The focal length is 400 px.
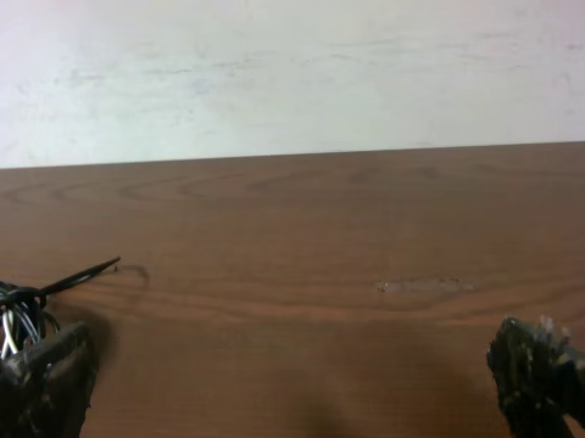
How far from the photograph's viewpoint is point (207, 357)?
0.305 m

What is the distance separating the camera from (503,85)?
0.520m

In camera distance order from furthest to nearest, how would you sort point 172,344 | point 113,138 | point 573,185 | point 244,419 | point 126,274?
point 113,138, point 573,185, point 126,274, point 172,344, point 244,419

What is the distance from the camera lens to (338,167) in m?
0.563

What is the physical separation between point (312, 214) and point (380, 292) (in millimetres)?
147

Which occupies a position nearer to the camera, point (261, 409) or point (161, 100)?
point (261, 409)

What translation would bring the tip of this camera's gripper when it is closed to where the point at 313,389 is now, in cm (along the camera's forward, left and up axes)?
(17.8, -1.6, -8.4)

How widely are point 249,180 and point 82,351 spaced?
1.556 ft

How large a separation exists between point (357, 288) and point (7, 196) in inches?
22.11

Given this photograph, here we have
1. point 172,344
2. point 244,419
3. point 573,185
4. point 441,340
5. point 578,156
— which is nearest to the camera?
point 244,419

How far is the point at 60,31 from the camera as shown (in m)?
0.544

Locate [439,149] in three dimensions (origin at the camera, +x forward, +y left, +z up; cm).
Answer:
(58.1, -21.5, 10.3)

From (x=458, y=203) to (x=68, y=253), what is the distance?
45.0 centimetres

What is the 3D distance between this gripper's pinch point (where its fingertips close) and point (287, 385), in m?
0.201

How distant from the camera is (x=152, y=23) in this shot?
52.3 centimetres

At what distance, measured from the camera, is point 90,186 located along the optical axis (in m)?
0.594

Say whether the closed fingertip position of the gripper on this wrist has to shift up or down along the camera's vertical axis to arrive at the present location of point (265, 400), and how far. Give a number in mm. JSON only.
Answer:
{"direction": "down", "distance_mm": 90}

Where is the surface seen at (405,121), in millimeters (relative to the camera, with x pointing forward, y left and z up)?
(554, -158, 137)

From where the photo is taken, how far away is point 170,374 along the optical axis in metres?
0.296

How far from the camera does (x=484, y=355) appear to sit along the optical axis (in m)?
0.282

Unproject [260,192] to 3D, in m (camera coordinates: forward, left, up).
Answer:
(0.523, 0.043, 0.035)

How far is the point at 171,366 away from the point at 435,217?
0.306 m

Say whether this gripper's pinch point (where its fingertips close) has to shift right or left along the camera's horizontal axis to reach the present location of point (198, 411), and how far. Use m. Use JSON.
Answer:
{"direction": "left", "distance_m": 0.063}

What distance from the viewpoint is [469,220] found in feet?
1.382

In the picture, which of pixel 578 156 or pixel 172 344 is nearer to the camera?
pixel 172 344

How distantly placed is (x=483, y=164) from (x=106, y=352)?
1.606 feet

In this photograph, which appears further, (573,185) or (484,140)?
(484,140)
